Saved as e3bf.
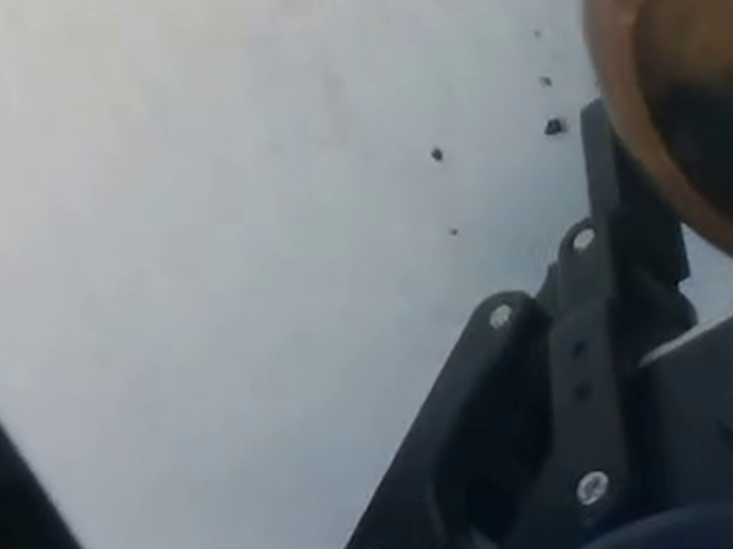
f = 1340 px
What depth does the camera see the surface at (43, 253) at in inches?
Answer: 16.3 in
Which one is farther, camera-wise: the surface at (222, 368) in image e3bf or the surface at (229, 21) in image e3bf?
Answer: The surface at (222, 368) in image e3bf
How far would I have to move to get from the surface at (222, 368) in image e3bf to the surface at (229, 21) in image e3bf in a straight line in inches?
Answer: 4.7 in
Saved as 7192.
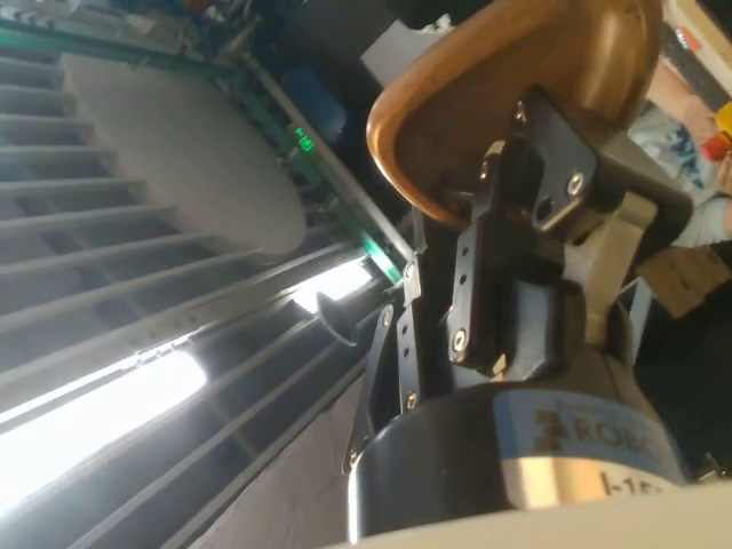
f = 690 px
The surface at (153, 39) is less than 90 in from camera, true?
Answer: Nope
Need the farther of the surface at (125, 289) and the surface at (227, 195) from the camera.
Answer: The surface at (227, 195)
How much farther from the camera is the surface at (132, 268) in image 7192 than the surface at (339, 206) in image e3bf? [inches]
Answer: 98.1 in
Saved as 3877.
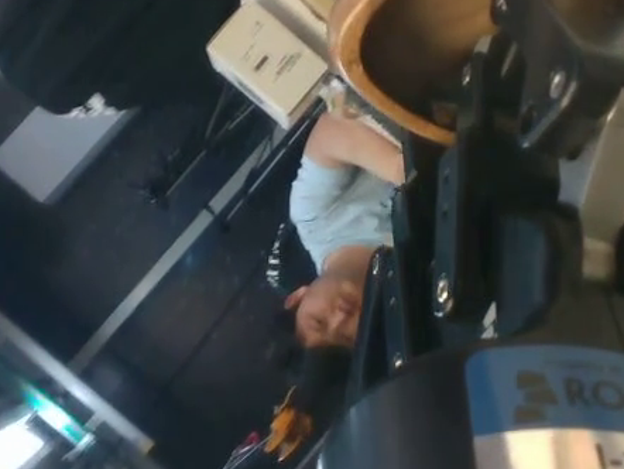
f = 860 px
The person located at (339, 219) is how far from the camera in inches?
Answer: 71.8 in
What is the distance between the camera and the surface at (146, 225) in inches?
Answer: 175.8 in
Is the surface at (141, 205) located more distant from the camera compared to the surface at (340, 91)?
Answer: Yep
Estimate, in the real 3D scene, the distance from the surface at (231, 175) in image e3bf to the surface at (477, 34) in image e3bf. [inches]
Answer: 3.4 in
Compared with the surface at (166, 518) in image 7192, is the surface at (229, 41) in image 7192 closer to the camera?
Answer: Nope
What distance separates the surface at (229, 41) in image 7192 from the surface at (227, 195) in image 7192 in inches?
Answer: 46.0 in
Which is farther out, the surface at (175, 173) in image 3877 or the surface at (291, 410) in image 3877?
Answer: The surface at (175, 173) in image 3877
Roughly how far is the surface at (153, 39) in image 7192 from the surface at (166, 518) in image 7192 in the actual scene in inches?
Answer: 110.0 in
